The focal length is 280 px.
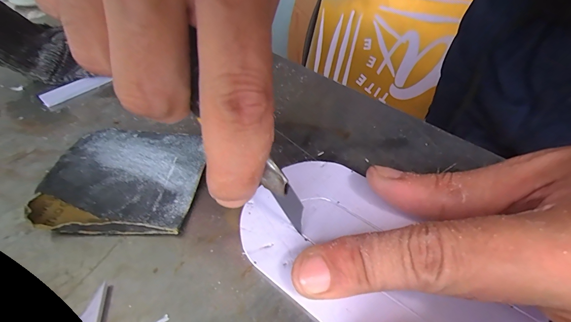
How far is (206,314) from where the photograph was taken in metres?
0.10

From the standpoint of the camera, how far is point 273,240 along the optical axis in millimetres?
112

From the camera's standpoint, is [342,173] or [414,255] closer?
[414,255]

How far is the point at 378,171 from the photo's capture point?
0.393 feet

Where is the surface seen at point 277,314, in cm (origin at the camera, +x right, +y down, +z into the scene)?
(-0.3, 5.2, 9.7)

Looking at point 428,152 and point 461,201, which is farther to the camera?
point 428,152

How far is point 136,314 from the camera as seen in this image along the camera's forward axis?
0.315 feet

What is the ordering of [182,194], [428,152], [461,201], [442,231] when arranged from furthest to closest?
1. [428,152]
2. [182,194]
3. [461,201]
4. [442,231]

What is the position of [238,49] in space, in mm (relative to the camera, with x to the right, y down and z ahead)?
(-12, -29, 75)

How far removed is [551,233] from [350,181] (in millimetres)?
74

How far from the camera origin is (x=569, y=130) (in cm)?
36.0

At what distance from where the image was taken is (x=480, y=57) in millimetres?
415

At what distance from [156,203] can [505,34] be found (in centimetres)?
48.2

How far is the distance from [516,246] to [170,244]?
4.40 inches

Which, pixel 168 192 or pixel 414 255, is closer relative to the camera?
pixel 414 255

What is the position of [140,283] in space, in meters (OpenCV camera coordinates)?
(-0.053, 0.044, 0.103)

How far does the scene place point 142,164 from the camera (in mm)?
140

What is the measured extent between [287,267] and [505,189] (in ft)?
0.27

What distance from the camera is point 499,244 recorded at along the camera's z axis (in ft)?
0.24

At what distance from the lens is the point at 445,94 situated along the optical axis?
0.45 m

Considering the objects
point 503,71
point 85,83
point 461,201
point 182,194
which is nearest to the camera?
point 461,201

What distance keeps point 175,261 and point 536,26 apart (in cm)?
48.1
